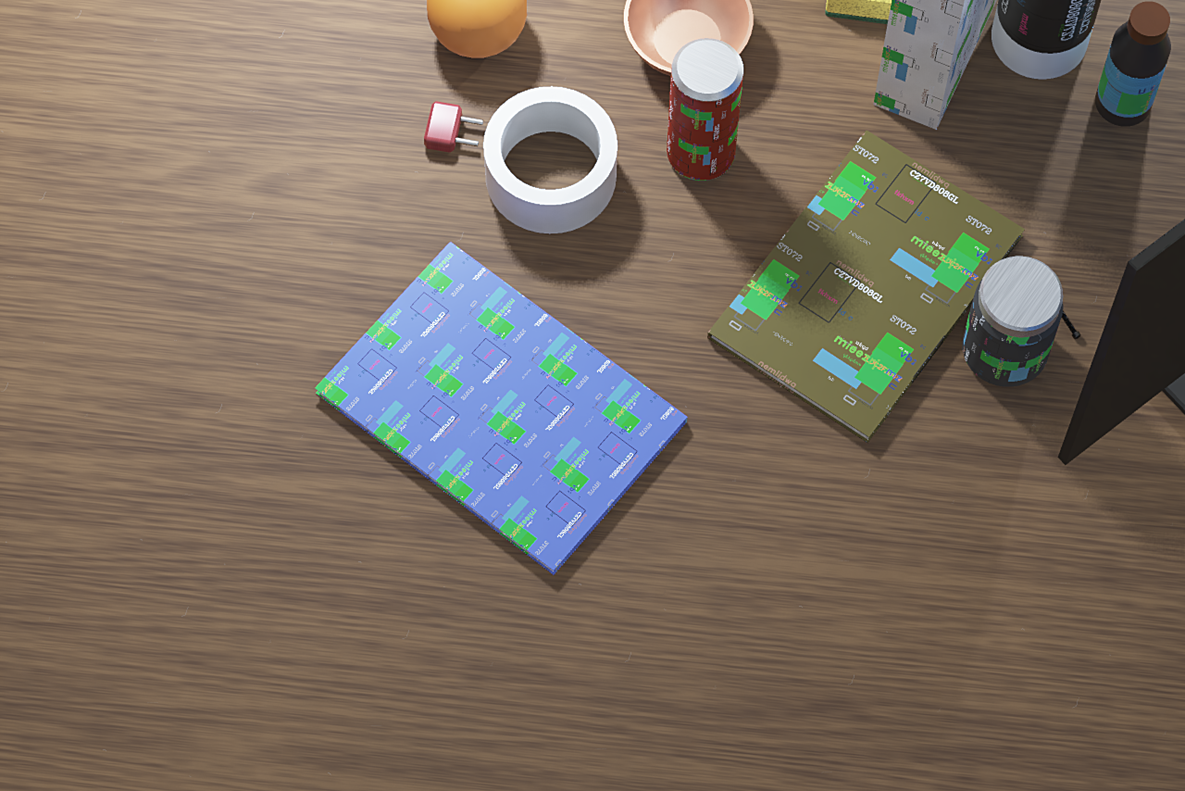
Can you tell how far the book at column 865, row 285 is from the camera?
~2.42 m

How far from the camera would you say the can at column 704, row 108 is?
~2.36 m

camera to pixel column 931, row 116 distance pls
~2.48 m

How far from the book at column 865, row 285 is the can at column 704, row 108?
~0.19 m

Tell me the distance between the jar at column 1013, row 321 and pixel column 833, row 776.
~0.35 m

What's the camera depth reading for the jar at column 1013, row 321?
~2.31 m

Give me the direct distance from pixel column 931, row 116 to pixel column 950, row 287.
~0.14 m

